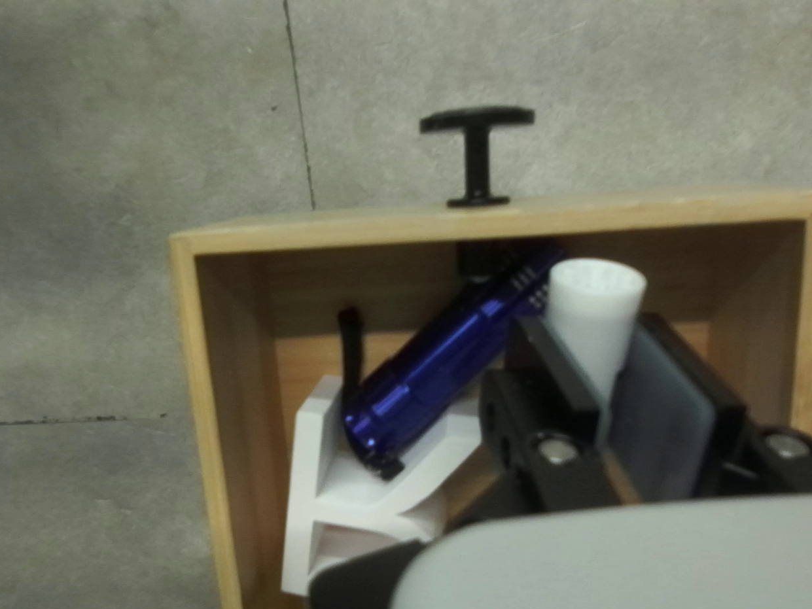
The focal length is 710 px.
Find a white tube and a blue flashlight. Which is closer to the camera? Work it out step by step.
White tube: pixel (596, 307), depth ~ 14.2 cm
Blue flashlight: pixel (446, 354), depth ~ 21.7 cm
Comparison: 14.2 < 21.7
Closer: white tube
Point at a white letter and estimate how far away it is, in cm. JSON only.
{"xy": [311, 450], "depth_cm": 22.7}
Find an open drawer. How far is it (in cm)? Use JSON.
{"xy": [500, 222], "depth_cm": 16.9}
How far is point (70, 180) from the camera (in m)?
0.341
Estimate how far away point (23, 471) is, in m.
0.416
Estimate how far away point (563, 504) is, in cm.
10.4
